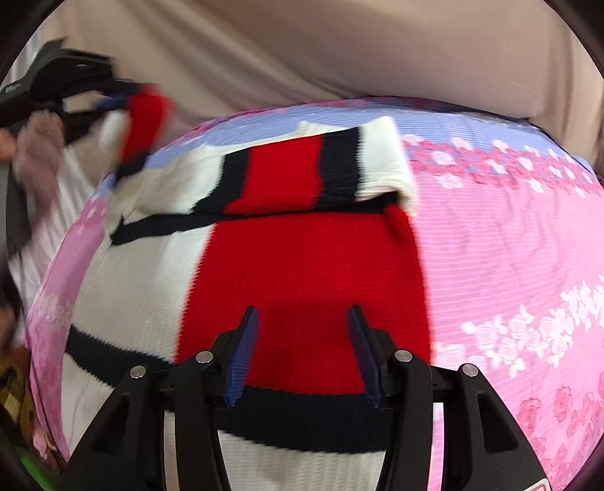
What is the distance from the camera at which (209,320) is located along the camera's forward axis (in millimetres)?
184

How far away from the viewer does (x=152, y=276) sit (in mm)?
227

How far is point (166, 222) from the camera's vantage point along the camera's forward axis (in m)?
0.281

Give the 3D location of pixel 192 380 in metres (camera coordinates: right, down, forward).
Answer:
(-0.037, 0.042, 0.062)

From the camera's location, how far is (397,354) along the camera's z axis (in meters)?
0.075

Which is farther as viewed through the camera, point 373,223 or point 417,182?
point 417,182

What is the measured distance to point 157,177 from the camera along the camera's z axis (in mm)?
383

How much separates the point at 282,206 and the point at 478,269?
0.209 meters

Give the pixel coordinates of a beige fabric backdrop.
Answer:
[302,49]

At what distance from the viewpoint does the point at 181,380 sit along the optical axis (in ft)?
0.201

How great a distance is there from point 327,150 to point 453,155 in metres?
0.200

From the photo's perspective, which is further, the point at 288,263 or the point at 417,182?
the point at 417,182

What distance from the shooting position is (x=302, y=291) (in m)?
0.190

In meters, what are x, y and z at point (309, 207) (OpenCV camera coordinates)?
(0.006, -0.048, 0.241)

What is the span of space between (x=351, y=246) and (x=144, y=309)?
0.223 metres

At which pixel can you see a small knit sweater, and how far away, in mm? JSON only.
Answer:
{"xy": [302, 261], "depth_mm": 208}

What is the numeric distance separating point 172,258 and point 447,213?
0.312 metres

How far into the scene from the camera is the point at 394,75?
35.7 cm

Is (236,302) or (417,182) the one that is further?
(417,182)
